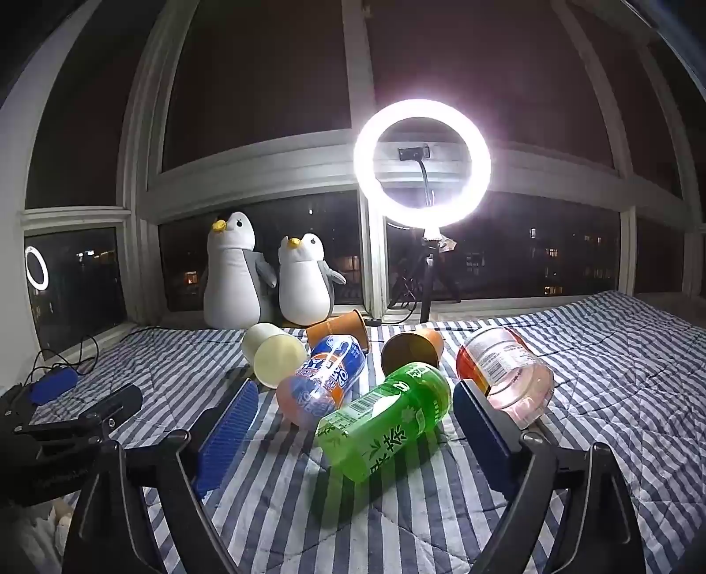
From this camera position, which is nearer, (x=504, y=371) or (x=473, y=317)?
(x=504, y=371)

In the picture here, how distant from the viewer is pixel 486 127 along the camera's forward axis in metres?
0.53

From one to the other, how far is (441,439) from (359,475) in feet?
0.31

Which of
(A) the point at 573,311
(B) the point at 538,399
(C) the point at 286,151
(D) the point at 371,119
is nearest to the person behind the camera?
(B) the point at 538,399

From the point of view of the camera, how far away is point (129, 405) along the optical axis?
0.12 metres

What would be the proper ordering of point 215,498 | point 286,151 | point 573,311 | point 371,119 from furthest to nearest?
point 286,151, point 573,311, point 371,119, point 215,498

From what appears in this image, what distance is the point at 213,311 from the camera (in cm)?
57.4

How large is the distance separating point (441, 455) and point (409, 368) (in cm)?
8.9

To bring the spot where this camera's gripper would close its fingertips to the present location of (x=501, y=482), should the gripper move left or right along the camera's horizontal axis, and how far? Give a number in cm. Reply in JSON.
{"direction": "right", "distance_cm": 4.3}

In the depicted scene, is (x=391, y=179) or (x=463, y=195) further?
(x=391, y=179)

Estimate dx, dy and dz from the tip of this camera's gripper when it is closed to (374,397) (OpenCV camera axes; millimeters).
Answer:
(16, 40, 89)

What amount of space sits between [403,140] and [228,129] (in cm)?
47.1

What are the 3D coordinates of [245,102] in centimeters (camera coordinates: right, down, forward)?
(-30.1, -56.2, 55.1)

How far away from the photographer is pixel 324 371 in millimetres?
268

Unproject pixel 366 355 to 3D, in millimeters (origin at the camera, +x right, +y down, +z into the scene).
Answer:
(19, 79, 428)

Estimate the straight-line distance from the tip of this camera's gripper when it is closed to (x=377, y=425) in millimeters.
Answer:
80

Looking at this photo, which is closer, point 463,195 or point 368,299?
point 463,195

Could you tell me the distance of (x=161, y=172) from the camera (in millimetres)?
609

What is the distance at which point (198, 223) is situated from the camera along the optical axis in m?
0.68

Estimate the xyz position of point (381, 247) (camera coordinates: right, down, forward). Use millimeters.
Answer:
(65, -135, 625)

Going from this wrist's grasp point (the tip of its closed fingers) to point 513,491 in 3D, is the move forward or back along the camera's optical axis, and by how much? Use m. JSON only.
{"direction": "back", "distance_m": 0.077}

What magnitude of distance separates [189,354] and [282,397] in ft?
1.04

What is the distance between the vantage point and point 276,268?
0.65 metres

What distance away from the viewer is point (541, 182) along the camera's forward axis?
0.52 metres

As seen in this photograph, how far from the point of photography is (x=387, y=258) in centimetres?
64.9

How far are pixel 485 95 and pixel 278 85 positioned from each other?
1.838 feet

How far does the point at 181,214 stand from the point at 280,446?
72.0cm
